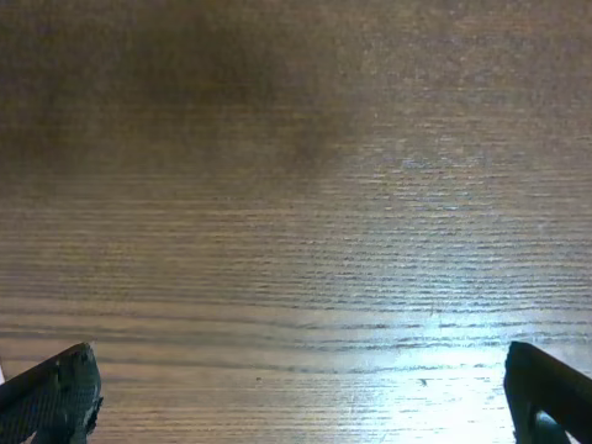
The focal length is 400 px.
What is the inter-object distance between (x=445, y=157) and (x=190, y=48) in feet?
0.34

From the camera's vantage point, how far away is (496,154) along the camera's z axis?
15.5cm

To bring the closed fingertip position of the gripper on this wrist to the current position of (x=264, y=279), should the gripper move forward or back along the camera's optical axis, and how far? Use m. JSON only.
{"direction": "forward", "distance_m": 0.066}

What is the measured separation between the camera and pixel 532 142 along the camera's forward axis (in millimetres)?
155

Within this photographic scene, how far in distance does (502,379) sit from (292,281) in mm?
102

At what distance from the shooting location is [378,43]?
0.15m

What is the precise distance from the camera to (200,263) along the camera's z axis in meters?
0.16

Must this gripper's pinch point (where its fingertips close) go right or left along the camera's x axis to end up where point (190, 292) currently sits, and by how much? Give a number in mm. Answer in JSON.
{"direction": "left", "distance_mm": 41}

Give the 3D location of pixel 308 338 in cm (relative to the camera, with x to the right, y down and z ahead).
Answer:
(0.5, 4.8, 16.7)

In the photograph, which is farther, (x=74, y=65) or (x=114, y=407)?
(x=114, y=407)

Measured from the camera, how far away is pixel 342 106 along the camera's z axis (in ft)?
0.49

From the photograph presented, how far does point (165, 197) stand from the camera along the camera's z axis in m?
0.15

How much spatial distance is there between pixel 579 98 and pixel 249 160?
0.419ft

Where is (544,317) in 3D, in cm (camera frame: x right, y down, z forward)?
(10.5, 4.0, 16.9)

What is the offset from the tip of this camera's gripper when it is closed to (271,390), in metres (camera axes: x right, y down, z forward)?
(-0.009, 0.037, 0.076)

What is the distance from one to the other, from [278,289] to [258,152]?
55 mm

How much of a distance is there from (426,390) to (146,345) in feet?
0.40

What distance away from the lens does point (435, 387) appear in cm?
17.3

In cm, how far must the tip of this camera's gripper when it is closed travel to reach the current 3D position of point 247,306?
7.1

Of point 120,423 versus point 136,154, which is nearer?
point 136,154

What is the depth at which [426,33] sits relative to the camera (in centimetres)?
14.6

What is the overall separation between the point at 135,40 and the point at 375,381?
0.542ft

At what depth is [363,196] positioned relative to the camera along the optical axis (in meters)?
0.16

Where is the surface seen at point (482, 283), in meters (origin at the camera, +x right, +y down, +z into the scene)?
(0.077, 0.025, 0.165)

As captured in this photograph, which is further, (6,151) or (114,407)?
(114,407)
